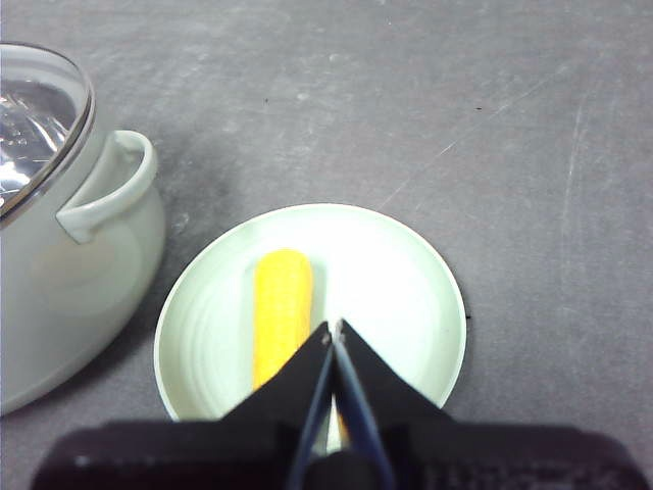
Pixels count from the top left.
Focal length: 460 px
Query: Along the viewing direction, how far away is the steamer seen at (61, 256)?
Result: 25.1cm
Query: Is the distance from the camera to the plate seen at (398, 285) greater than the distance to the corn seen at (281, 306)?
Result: yes
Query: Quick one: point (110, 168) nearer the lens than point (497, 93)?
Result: yes
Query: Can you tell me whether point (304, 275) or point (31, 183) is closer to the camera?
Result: point (31, 183)
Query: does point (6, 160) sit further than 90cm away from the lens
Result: no
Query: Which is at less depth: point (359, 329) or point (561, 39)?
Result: point (359, 329)
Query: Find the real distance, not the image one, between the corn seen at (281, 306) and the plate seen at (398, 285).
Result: 9.2cm
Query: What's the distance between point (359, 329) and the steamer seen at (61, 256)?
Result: 18.6cm
